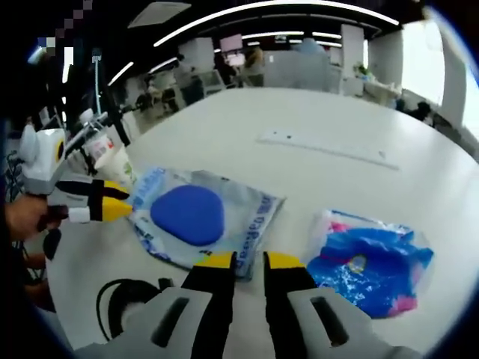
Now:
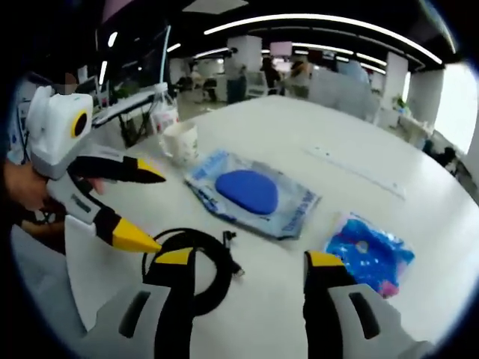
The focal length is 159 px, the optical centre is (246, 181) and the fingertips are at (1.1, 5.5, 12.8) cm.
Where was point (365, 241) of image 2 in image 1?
[361, 254]
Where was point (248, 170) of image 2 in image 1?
[187, 186]
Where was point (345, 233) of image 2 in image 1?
[330, 249]
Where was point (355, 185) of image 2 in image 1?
[331, 168]
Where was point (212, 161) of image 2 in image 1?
[148, 183]
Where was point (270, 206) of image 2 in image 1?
[214, 232]
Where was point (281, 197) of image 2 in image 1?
[227, 213]
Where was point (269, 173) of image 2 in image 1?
[212, 182]
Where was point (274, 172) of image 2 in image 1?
[217, 179]
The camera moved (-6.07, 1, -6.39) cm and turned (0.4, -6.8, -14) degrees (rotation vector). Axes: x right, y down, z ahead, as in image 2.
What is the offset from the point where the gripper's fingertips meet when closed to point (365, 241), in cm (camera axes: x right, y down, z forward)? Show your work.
Match in image 1: (361, 254)
Lens distortion: too large to triangulate
Depth by eye ≈ 15.1 cm
Right of the camera ≈ 15.3 cm
Down from the camera ≈ 7.6 cm
From the fingertips = (right, down, depth) − fingertips = (15.3, 7.6, 15.1) − (1.1, 5.5, 12.8) = (14.2, 2.1, 2.3) cm
Would the fingertips close on that exact spot? no
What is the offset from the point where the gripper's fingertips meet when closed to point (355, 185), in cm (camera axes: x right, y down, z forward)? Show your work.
Match in image 1: (331, 168)
Lens distortion: too large to triangulate
Depth by eye ≈ 26.5 cm
Right of the camera ≈ 21.7 cm
Down from the camera ≈ 0.6 cm
From the fingertips = (right, down, depth) − fingertips = (21.7, 0.6, 26.5) − (1.1, 5.5, 12.8) = (20.6, -4.9, 13.7) cm
Would the fingertips close on that exact spot? no
